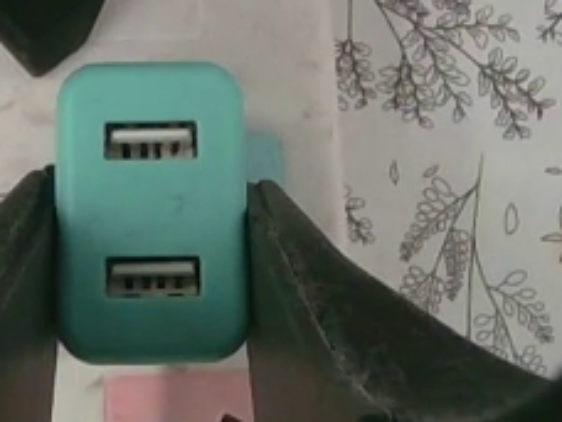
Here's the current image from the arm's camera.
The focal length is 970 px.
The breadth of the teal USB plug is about 2.5 cm.
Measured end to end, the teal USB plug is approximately 3.9 cm.
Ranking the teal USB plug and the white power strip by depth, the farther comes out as the white power strip.
